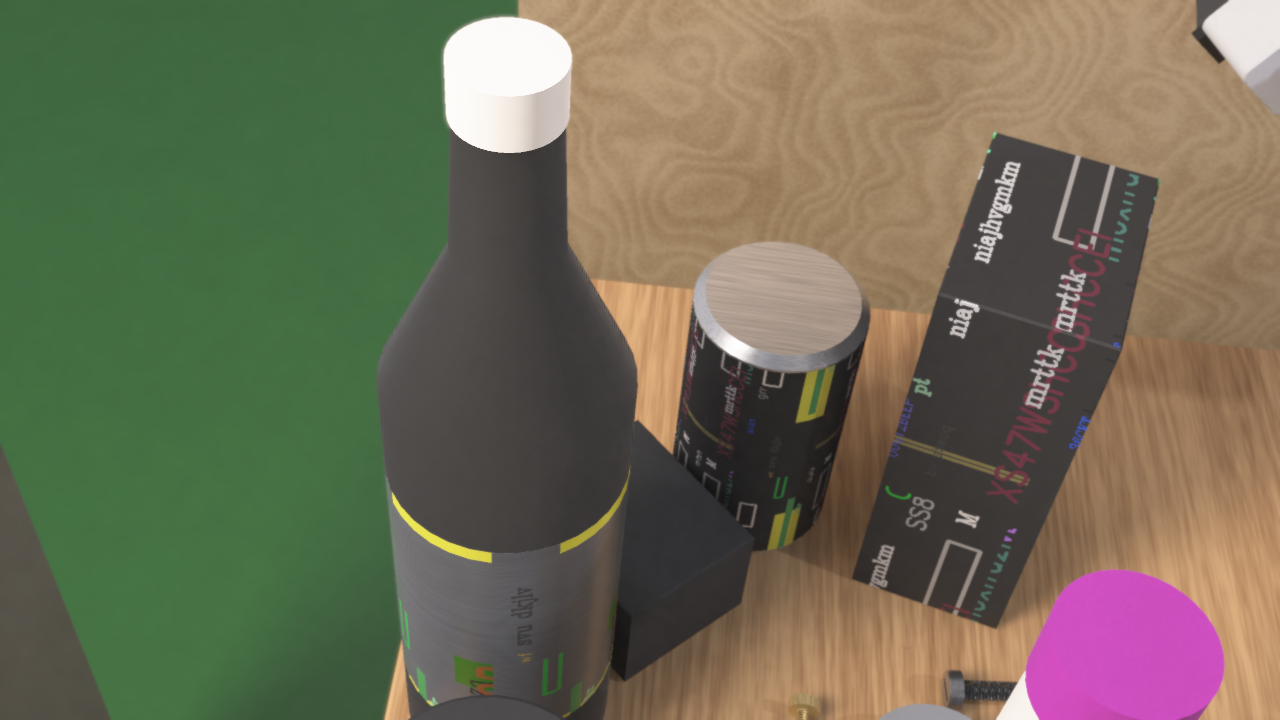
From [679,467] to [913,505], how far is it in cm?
9.2

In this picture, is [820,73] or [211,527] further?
[211,527]

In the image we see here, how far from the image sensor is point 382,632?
1391mm

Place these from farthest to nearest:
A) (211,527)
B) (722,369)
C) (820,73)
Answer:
(211,527) > (820,73) > (722,369)

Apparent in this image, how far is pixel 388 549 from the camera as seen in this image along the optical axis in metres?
1.450

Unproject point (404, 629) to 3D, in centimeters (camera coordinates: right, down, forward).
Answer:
(-8.0, 9.2, 52.0)

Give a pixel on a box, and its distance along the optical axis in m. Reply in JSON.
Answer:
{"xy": [1007, 375], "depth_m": 0.517}

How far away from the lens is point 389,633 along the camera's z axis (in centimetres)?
139.1

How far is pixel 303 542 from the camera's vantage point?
4.755 feet

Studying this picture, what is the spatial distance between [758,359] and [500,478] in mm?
152

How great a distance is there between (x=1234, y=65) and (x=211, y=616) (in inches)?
41.26

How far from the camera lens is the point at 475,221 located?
382 mm

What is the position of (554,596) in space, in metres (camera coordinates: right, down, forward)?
(-0.026, 0.073, 0.472)

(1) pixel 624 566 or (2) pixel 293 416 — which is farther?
(2) pixel 293 416

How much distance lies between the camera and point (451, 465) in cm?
42.2

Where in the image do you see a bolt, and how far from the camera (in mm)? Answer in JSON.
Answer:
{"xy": [972, 689], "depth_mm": 587}

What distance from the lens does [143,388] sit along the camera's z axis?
1.560m

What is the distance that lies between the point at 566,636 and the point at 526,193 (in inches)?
6.97

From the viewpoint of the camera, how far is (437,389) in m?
0.415
